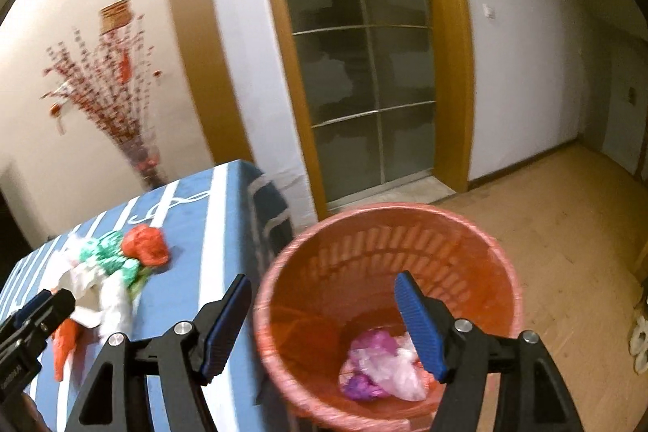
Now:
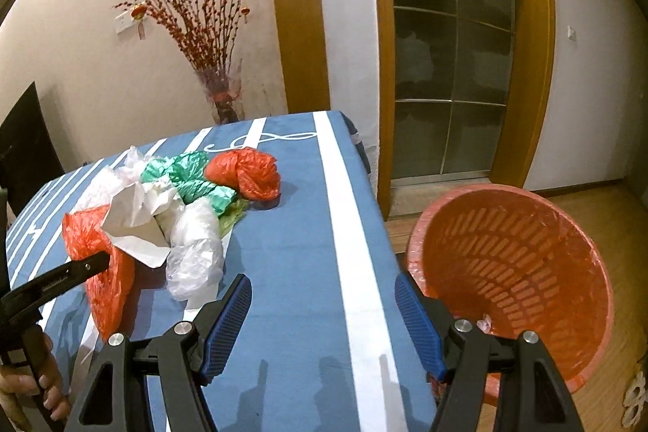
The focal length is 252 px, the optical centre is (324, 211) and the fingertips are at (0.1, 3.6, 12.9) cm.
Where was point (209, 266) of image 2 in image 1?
[118, 323]
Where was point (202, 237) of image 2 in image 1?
[113, 302]
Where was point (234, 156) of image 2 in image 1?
[135, 233]
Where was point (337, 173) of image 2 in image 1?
[217, 230]
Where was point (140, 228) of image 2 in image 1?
[81, 300]
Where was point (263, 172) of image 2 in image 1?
[153, 244]
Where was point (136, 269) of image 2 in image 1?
[80, 331]
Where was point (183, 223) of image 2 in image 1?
[102, 294]
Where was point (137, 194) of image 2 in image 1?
[71, 277]
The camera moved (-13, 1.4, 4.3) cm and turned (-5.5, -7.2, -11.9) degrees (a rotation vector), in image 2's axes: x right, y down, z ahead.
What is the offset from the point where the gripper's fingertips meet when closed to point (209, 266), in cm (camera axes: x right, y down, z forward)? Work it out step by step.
Match in image 1: (118, 323)
Lens distortion: too large to triangulate
Depth ≈ 17.8 cm
Right of the camera ≈ -8.9 cm
Down from the camera ≈ 4.2 cm
From the fingertips = (right, down, depth) − fingertips = (-8.9, 4.2, 17.8) − (0.1, 3.6, 12.9) = (-9.0, 0.6, 4.9) cm
If I closed now, would that point be between the fingertips? no
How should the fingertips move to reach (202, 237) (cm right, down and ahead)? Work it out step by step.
Match in image 1: (113, 302)
Lens distortion: too large to triangulate
Depth ≈ 19.1 cm
Right of the camera ≈ -10.1 cm
Down from the camera ≈ 2.1 cm
From the fingertips = (right, down, depth) − fingertips = (-10.1, 2.1, 19.1) − (0.1, 3.6, 12.9) = (-10.2, -1.5, 6.2) cm
If I closed now, would that point be between the fingertips? no
